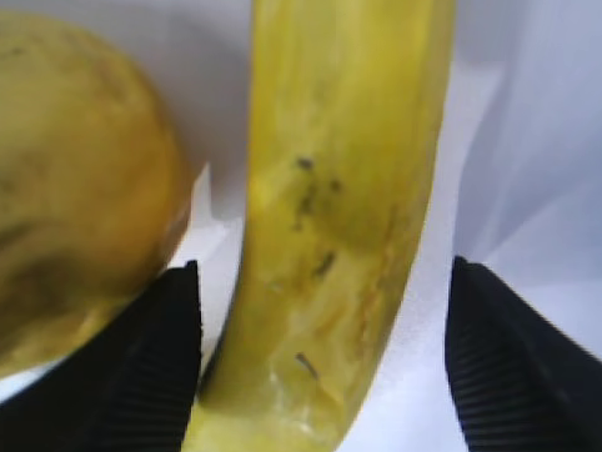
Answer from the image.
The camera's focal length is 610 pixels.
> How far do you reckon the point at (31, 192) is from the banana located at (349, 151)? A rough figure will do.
5 centimeters
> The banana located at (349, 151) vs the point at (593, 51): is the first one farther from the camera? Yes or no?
No
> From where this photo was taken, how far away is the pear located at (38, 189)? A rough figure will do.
9 centimeters
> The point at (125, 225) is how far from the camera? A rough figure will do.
10 centimeters
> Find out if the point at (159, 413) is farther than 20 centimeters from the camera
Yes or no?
No
